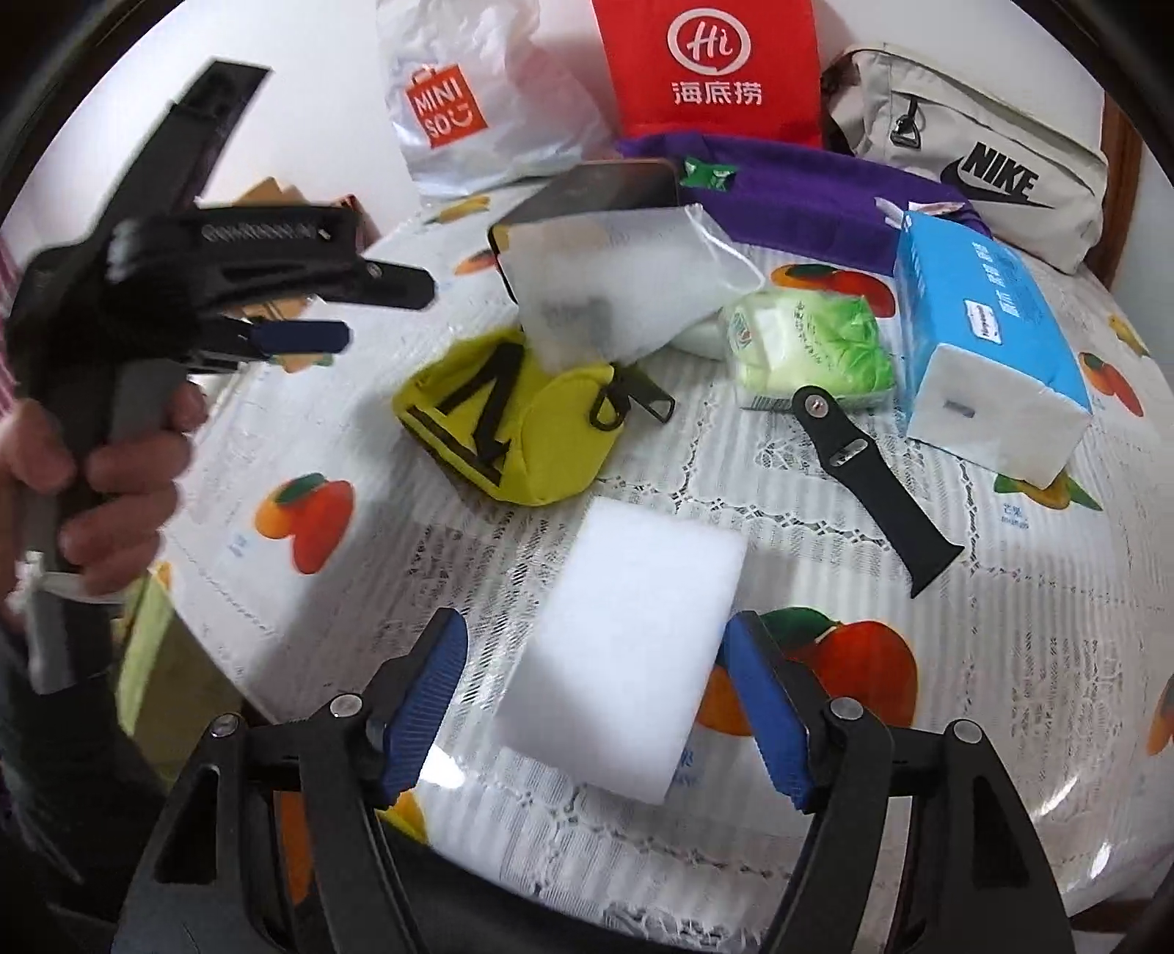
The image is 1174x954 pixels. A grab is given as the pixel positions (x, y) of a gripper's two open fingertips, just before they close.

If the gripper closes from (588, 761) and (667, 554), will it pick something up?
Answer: No

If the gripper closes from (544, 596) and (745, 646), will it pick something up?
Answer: Yes

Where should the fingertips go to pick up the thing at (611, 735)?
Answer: [[530, 618], [743, 688]]

